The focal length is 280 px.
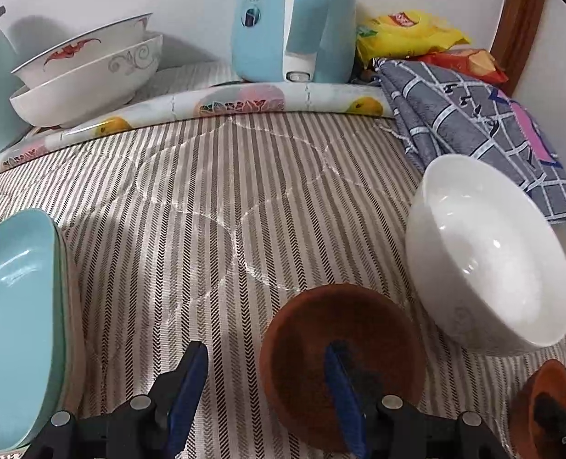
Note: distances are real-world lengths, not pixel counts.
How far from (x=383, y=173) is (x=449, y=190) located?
74 millimetres

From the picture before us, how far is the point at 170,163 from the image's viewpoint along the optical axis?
20.9 cm

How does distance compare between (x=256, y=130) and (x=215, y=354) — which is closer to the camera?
(x=215, y=354)

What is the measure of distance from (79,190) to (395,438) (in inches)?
10.19

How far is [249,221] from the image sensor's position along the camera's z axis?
0.584 feet

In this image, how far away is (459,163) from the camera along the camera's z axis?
15.0 centimetres

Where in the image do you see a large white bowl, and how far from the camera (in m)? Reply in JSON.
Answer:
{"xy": [495, 256], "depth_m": 0.154}

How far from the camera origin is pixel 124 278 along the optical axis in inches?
5.78

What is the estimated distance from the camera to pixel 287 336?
0.364ft

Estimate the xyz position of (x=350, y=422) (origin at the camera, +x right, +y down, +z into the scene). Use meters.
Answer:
(0.021, 0.056, 0.068)

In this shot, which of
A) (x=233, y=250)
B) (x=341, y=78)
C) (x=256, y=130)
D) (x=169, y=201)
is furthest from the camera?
(x=341, y=78)

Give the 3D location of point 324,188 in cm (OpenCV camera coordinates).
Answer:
(3.0, -3.0, 20.3)

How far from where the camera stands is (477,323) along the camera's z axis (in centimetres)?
9.3

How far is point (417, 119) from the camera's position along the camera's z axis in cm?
22.4

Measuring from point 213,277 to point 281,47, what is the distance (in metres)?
0.237

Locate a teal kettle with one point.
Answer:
(294, 18)

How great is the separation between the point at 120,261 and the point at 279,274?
0.324 feet

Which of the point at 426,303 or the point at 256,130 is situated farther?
the point at 256,130

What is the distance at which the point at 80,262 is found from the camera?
0.151m
